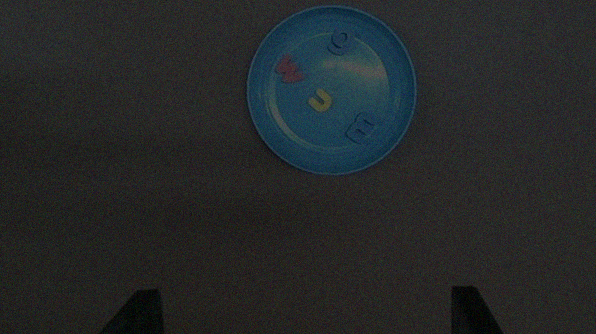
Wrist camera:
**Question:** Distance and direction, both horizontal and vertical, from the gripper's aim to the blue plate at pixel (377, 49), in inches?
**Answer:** right: 2.3; up: 3.5

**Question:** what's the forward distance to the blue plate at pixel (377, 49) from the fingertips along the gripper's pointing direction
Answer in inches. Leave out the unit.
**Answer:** 17.0

